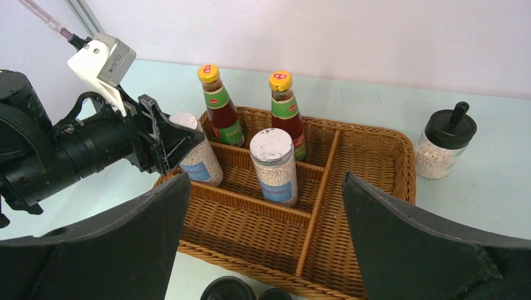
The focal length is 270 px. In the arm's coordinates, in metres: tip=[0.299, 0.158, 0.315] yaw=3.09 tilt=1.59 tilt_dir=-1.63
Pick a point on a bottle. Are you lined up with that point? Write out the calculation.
Bottle: pixel (221, 112)
Going straight down, the gripper lands at: (297, 287)
Error right in the picture ≈ -0.101 m
Error up in the picture ≈ 0.259 m
Picture right, in the arm's axes = (cos(yaw), sin(yaw)) = (cos(3.09), sin(3.09)) = (-0.999, 0.052)
Picture up, in the arm's axes = (-sin(yaw), cos(yaw)) = (-0.052, -0.999)
Move = error right × picture right + error up × picture up = -0.101 × (-0.999, 0.052) + 0.259 × (-0.052, -0.999) = (0.087, -0.264) m
Target = tip + move = (0.299, 0.158) + (0.087, -0.264) = (0.386, -0.106) m
Distance to move = √(0.087² + (-0.264)²) = 0.278 m
Lined up (within 0.02 m)? 0.278 ≥ 0.02, so no
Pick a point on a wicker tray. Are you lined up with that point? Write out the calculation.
Wicker tray: pixel (282, 245)
Going straight down, the gripper lands at: (297, 287)
Error right in the picture ≈ -0.021 m
Error up in the picture ≈ 0.074 m
Picture right, in the arm's axes = (cos(yaw), sin(yaw)) = (cos(3.09), sin(3.09)) = (-0.999, 0.052)
Picture up, in the arm's axes = (-sin(yaw), cos(yaw)) = (-0.052, -0.999)
Move = error right × picture right + error up × picture up = -0.021 × (-0.999, 0.052) + 0.074 × (-0.052, -0.999) = (0.017, -0.075) m
Target = tip + move = (0.299, 0.158) + (0.017, -0.075) = (0.316, 0.083) m
Distance to move = √(0.017² + (-0.075)²) = 0.077 m
Lined up (within 0.02 m)? 0.077 ≥ 0.02, so no
